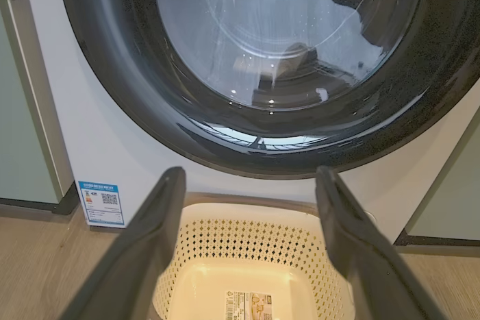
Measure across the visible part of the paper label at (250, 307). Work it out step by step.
True size ≈ 7.6 cm
Edge pixels: (225, 306), (272, 309)
Apparent size = √((272 − 225)² + (309 − 306)²) = 47 px
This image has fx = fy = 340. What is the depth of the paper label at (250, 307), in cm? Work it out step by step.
Distance from the camera = focal length × true size ÷ apparent size = 340 × 7.6 ÷ 47 = 55.0 cm
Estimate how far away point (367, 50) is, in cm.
39.4
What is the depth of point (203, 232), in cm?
57.3
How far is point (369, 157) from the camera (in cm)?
44.7
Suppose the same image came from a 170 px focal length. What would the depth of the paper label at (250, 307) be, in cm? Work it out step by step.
Distance from the camera = focal length × true size ÷ apparent size = 170 × 7.6 ÷ 47 = 27.5 cm
